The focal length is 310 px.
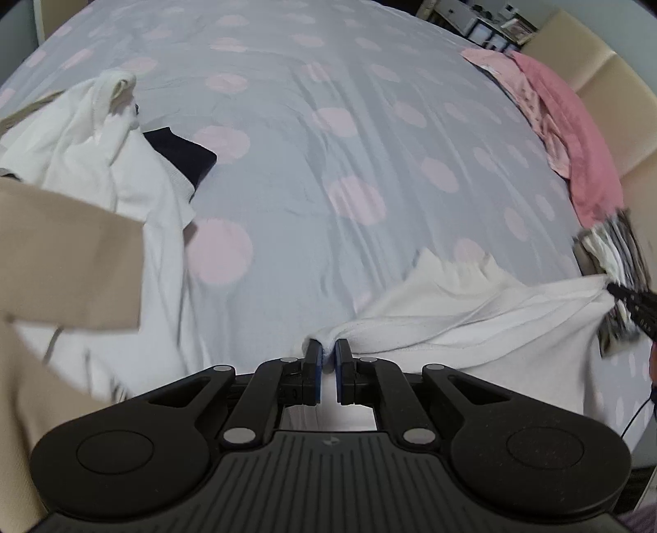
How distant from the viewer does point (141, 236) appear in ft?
0.610

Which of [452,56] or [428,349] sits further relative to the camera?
[452,56]

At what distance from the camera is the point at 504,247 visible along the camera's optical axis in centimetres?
41.1

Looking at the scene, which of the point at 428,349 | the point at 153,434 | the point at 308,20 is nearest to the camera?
the point at 153,434

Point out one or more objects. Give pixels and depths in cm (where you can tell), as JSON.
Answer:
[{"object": "white garment", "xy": [472, 316]}, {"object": "hem", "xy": [444, 267], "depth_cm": 32.9}, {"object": "bed cover", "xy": [329, 144], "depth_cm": 36.9}]

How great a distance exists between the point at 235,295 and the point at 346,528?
0.773ft

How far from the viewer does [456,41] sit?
3.089 ft

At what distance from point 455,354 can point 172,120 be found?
39.5 centimetres

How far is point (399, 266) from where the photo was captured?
323 mm

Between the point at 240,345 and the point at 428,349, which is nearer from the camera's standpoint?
the point at 428,349

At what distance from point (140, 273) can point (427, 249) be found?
0.941 ft

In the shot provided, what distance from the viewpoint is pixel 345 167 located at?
0.359 meters

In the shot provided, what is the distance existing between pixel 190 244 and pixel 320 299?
13.2 cm

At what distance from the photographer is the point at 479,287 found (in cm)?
34.3

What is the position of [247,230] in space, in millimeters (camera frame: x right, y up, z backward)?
(-79, 39, -282)

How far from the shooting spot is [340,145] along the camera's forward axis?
1.229 feet

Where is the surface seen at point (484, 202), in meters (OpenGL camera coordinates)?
(0.252, 0.112, -0.440)

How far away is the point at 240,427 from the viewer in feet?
0.200
